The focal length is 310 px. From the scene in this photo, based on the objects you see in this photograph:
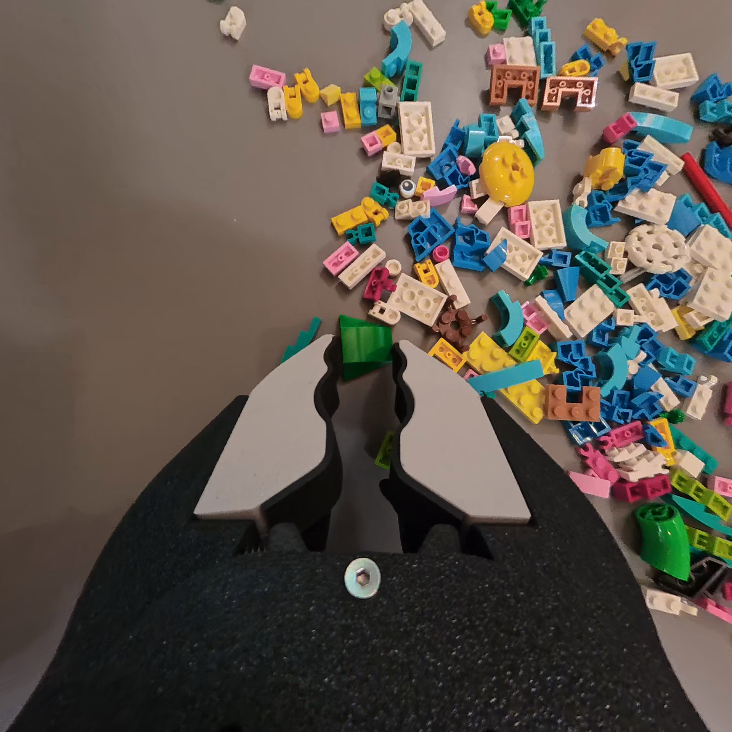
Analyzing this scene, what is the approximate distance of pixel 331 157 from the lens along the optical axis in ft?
0.50

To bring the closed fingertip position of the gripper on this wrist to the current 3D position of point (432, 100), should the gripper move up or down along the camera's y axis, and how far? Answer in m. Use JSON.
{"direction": "up", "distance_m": 0.127}

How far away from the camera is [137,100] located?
14.9 cm

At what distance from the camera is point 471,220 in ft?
0.51

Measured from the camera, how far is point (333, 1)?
16.0cm

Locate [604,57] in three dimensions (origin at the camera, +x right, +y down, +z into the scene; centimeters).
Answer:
(12.9, -16.7, 16.6)

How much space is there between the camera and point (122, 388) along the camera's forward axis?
0.452 ft

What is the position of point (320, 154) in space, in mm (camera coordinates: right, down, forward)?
(-23, -105, 153)

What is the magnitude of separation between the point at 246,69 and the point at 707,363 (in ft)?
0.90

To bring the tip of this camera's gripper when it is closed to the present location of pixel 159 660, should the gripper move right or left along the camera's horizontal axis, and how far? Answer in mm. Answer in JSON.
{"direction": "left", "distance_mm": 28}

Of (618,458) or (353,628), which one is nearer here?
(353,628)

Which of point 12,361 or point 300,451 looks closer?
point 300,451

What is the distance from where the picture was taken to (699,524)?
0.15 meters

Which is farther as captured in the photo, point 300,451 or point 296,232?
point 296,232

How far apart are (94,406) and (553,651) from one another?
0.575ft

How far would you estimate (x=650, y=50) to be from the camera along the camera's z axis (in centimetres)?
15.8

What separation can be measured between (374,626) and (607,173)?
20.2 centimetres

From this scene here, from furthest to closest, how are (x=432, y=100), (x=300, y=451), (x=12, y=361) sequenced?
(x=432, y=100)
(x=12, y=361)
(x=300, y=451)

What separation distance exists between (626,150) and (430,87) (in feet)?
0.35

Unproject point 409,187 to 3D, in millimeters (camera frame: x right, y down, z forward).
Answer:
(21, -88, 151)

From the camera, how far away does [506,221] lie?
155mm

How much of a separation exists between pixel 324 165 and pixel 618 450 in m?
0.20

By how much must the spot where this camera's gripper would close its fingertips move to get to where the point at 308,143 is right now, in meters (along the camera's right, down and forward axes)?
(-0.029, -0.101, 0.010)

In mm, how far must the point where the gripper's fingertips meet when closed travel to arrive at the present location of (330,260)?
43

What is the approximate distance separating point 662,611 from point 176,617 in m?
0.20

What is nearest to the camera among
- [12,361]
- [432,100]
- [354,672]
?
[354,672]

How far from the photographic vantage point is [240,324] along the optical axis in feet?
0.47
